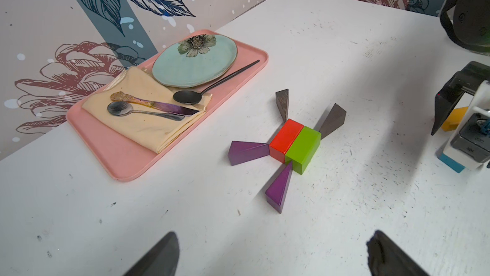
Sideways, where's the red block located at (287,134) compared to the fingertips? (in cm) Positive means right.
2.3
How far does the TCP still need to travel forward to reach the level of the red block located at (287,134)? (in cm)
22.3
